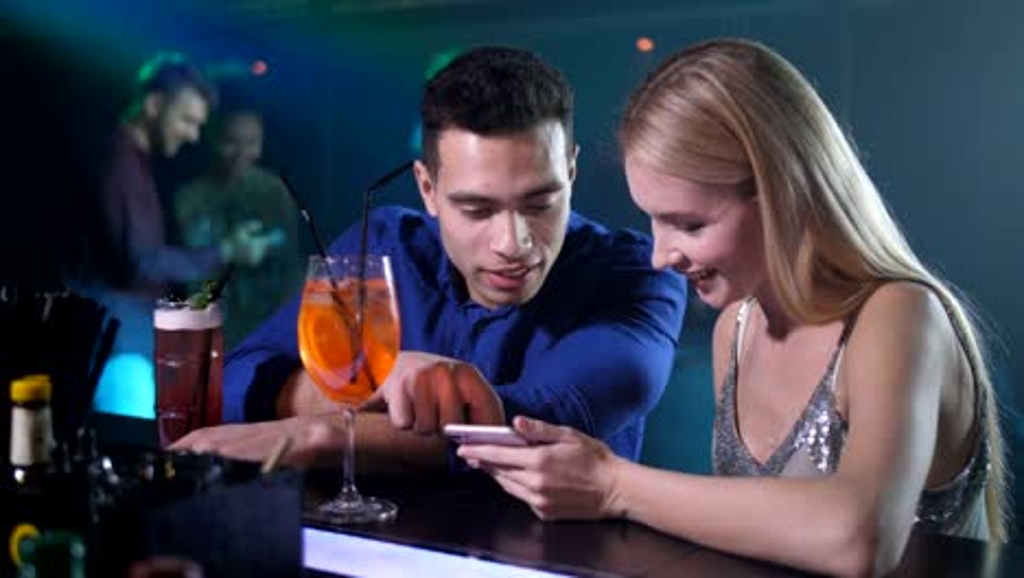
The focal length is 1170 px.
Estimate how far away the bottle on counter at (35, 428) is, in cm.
102.0
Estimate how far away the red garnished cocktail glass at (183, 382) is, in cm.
164.5
